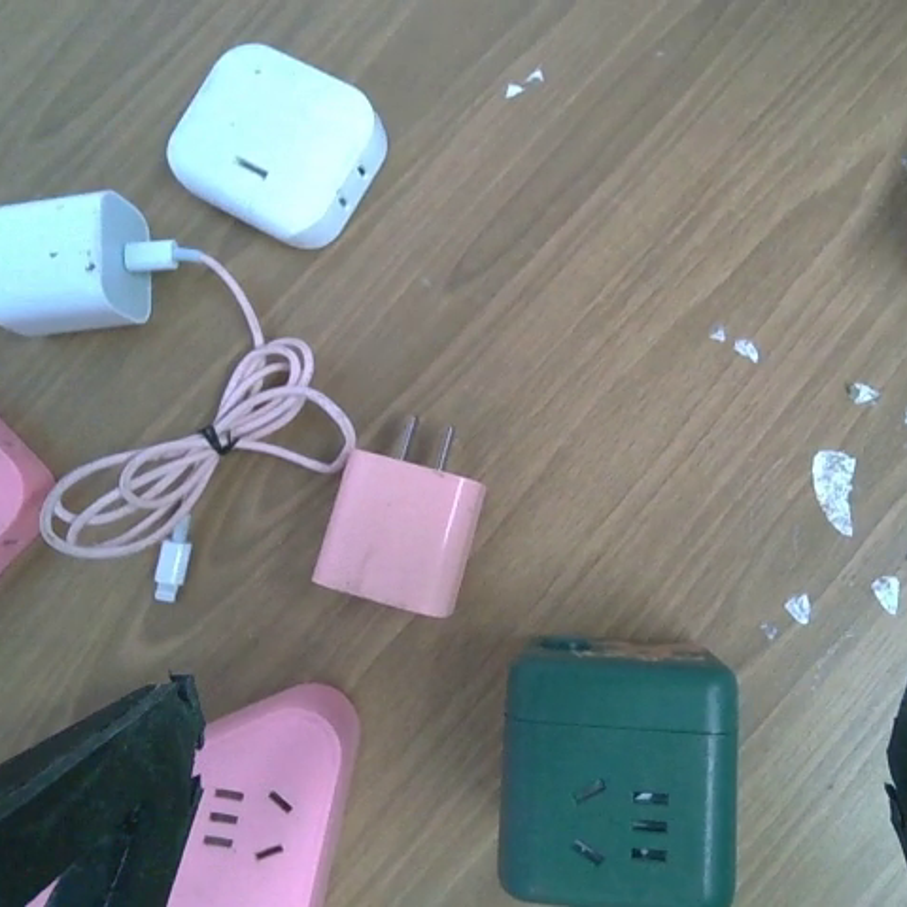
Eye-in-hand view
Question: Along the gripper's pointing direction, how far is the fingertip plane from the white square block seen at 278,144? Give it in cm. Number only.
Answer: 20

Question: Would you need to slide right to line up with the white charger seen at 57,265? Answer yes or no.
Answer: No

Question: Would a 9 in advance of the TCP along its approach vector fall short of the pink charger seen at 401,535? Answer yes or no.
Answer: No

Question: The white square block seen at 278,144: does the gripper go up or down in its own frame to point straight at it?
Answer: up

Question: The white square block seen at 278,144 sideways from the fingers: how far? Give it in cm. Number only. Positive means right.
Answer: -9

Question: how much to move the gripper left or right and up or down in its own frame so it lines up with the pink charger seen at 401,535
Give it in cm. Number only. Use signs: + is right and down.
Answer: [-4, 4]

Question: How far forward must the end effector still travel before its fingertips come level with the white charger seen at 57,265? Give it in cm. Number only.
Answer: 17

